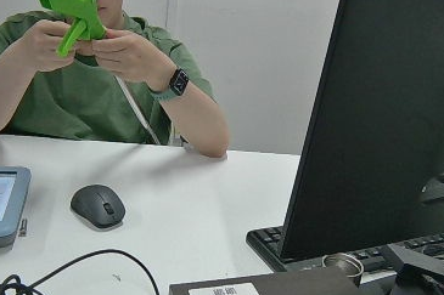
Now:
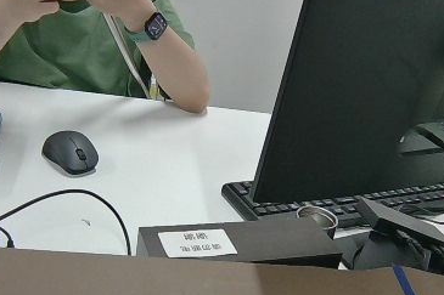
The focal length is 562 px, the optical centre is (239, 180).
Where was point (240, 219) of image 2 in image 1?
[267, 269]
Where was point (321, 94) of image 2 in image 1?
[343, 153]
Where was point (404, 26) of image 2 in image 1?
[421, 84]
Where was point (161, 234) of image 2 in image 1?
[191, 291]
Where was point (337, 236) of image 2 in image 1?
[363, 281]
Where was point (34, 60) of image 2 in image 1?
[58, 113]
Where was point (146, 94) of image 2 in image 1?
[167, 140]
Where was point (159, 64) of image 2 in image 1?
[180, 114]
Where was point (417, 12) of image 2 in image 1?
[433, 71]
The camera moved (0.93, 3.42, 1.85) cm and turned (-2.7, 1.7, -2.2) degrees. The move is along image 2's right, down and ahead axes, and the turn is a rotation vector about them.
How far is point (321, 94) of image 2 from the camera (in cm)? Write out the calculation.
Match in image 1: (343, 153)
Lens distortion: small
With the camera's turn undone = (343, 153) rotated by (2.7, -1.7, 2.2) degrees = (328, 130)
Shift in y = 130 - 94 = 36 px
Pixels from centre = 130 - 180 = -50 px
Depth = (focal length * move down - pixels from centre * move ahead) / shift = (562 * 3.42 - (-50) * 1.85) / 36 = (1922.04 - (-92.5)) / 36 = 2014.54 / 36 = 56.0 cm
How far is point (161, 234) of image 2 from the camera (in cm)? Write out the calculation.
Match in image 1: (191, 291)
Lens distortion: small
With the camera's turn undone = (191, 291) rotated by (2.7, -1.7, 2.2) degrees = (171, 262)
Shift in y = 262 - 234 = 28 px
Pixels from centre = 262 - 180 = 82 px
Depth = (focal length * move down - pixels from centre * move ahead) / shift = (562 * 3.42 - 82 * 1.85) / 28 = (1922.04 - 151.7) / 28 = 1770.34 / 28 = 63.2 cm
